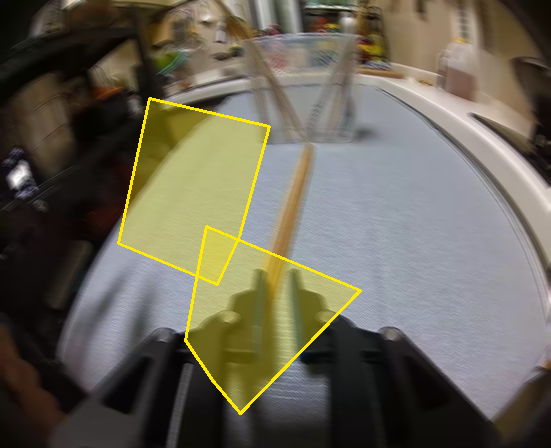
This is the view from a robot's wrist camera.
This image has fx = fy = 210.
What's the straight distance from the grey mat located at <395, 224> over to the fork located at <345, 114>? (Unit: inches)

6.9 in

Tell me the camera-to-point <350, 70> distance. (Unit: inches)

7.9 in

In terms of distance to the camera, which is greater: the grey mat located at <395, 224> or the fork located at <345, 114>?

the fork

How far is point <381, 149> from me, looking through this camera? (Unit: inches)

9.7 in

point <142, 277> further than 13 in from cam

no

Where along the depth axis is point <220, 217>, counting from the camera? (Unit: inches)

7.5 in

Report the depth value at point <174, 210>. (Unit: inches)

8.2 in

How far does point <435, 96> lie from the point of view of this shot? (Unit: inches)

13.6 in

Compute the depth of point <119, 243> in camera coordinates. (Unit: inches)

7.1 in

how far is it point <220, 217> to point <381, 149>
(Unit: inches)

8.7 in

